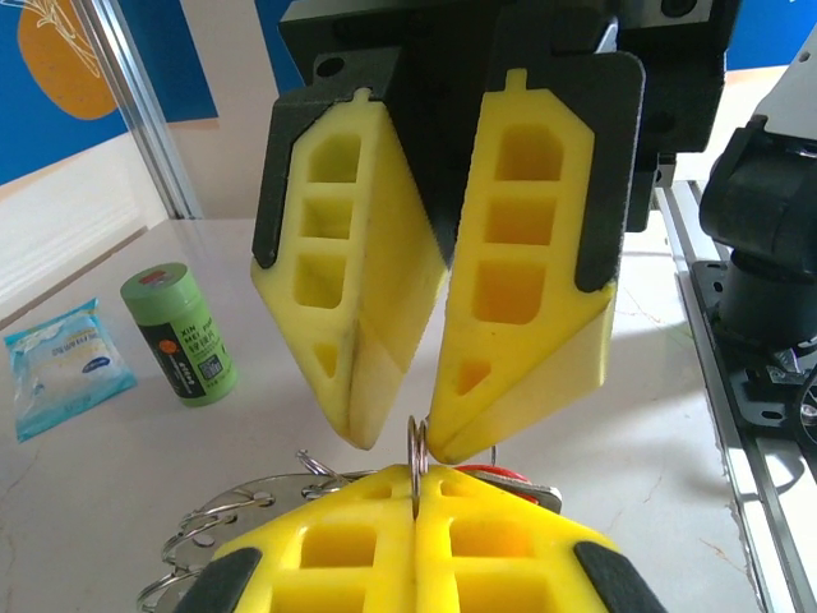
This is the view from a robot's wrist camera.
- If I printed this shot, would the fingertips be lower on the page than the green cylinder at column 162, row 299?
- Yes.
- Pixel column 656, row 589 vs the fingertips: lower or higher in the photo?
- In the photo, pixel column 656, row 589 appears lower than the fingertips.
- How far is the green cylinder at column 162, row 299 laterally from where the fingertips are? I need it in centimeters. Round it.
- Something like 18 cm to the left.
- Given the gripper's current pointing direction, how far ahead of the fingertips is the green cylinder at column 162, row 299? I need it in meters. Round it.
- 0.25 m ahead.
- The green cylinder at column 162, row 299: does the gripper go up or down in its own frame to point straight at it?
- Move the gripper down.
